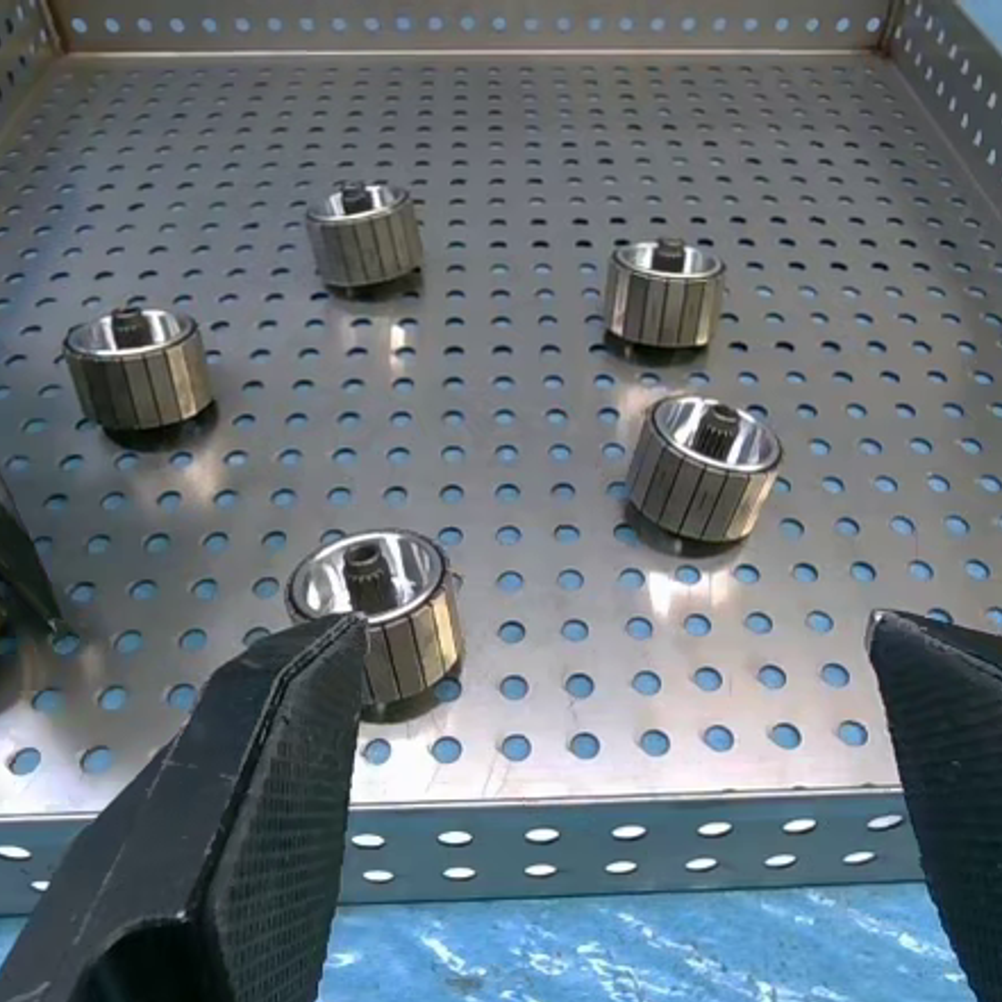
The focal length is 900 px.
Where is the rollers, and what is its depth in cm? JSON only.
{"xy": [705, 466], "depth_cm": 21.1}
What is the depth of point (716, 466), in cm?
21.1
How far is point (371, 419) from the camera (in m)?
0.260
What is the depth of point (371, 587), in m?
0.188
